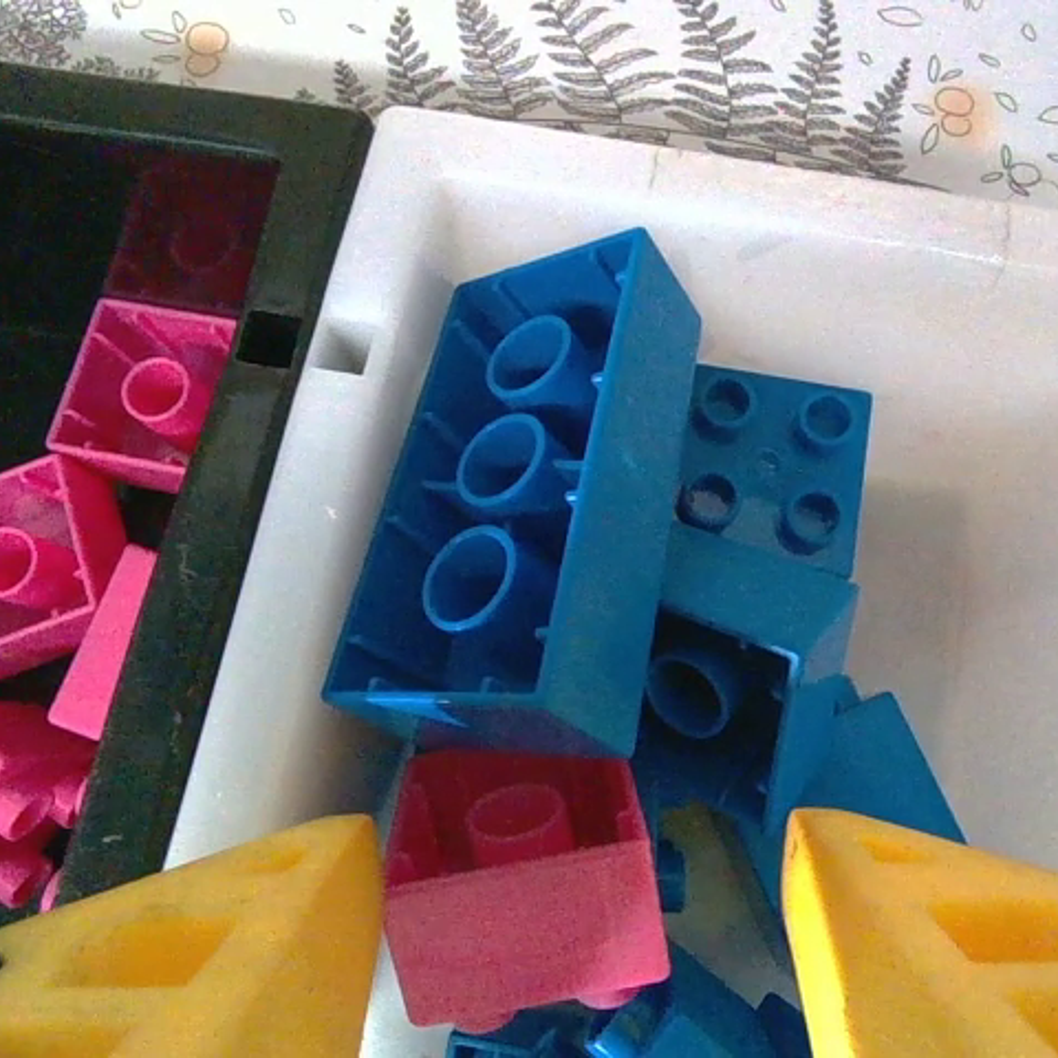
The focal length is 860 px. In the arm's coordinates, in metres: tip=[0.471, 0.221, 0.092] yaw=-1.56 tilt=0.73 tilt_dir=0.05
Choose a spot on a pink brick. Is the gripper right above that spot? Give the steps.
Pink brick: at (523, 880)
Where the gripper would land: (586, 848)
Gap right in the image ≈ -0.008 m
Gap up in the image ≈ -0.004 m
Image right, in the arm's axes = (cos(yaw), sin(yaw)) = (cos(-1.56), sin(-1.56)) = (0.011, -1.000)
Image up, in the arm's axes = (-sin(yaw), cos(yaw)) = (1.000, 0.011)
Move = gap right · image right + gap up · image up = -0.008 · (0.011, -1.000) + (-0.004) · (1.000, 0.011) = (-0.004, 0.008) m
Target = tip + move = (0.471, 0.221) + (-0.004, 0.008) = (0.467, 0.229) m
Distance to move = √((-0.004)² + 0.008²) = 0.009 m
Lined up (within 0.02 m)? 0.009 < 0.02, so yes
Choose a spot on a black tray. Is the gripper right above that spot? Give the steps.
Black tray: at (82, 111)
Where the gripper would land: (586, 848)
Gap right in the image ≈ -0.070 m
Gap up in the image ≈ 0.101 m
Image right, in the arm's axes = (cos(yaw), sin(yaw)) = (cos(-1.56), sin(-1.56)) = (0.011, -1.000)
Image up, in the arm's axes = (-sin(yaw), cos(yaw)) = (1.000, 0.011)
Move = gap right · image right + gap up · image up = -0.070 · (0.011, -1.000) + 0.101 · (1.000, 0.011) = (0.100, 0.071) m
Target = tip + move = (0.471, 0.221) + (0.100, 0.071) = (0.571, 0.292) m
Distance to move = √(0.100² + 0.071²) = 0.123 m
Lined up (within 0.02 m)? 0.123 ≥ 0.02, so no
